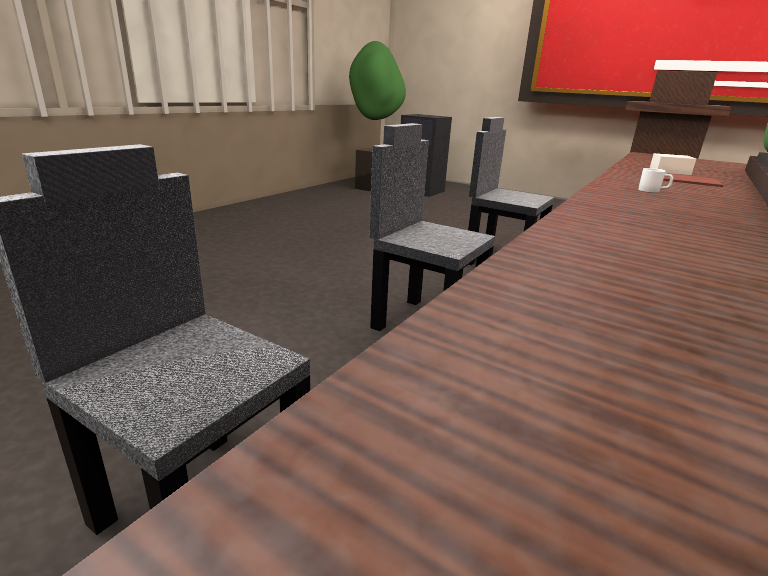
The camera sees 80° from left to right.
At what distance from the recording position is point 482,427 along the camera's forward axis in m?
0.559

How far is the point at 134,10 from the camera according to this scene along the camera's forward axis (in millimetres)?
3351

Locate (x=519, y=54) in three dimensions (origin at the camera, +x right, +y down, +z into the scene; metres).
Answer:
(1.570, -2.706, 5.316)

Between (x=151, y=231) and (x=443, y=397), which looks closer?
(x=443, y=397)

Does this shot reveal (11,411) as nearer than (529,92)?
Yes

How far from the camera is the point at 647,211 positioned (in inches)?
65.74

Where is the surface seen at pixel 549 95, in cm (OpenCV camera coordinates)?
(178.3, -207.3, 494.1)

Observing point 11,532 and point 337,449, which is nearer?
point 337,449

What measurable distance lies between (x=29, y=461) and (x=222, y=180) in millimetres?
3332

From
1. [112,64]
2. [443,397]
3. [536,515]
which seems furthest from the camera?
[112,64]

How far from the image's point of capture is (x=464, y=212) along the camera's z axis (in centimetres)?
466.2

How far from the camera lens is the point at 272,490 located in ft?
1.503

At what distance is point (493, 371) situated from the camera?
671mm

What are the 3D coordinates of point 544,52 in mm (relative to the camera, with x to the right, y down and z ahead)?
(1680, -2465, 4801)

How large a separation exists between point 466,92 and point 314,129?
201.6 centimetres

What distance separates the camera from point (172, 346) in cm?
122.6

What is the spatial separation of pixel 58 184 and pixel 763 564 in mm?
1263

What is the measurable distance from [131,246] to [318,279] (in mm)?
1773

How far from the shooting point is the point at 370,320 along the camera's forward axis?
233.9 cm

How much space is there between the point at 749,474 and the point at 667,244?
3.107 feet

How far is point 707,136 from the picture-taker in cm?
463.0

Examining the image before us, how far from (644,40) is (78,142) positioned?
491.7 cm

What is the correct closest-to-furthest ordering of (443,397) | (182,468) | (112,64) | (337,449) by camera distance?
(337,449) → (443,397) → (182,468) → (112,64)
